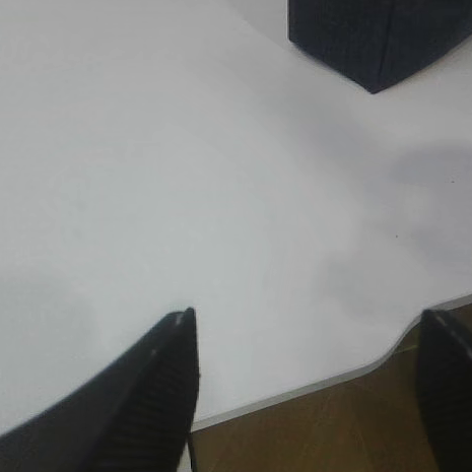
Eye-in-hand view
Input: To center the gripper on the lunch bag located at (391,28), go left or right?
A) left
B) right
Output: B) right
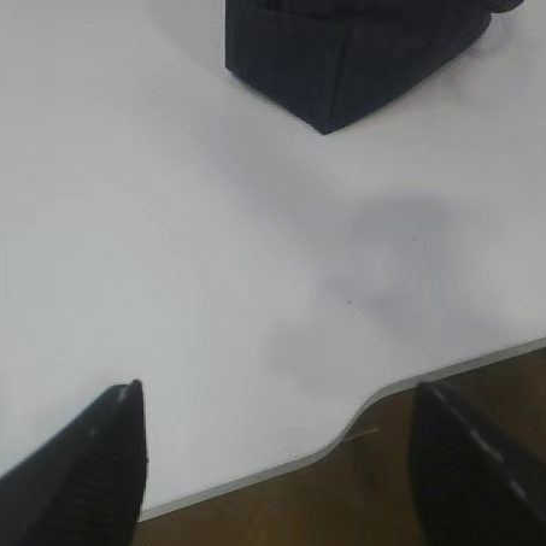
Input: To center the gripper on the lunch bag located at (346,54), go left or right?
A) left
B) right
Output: B) right
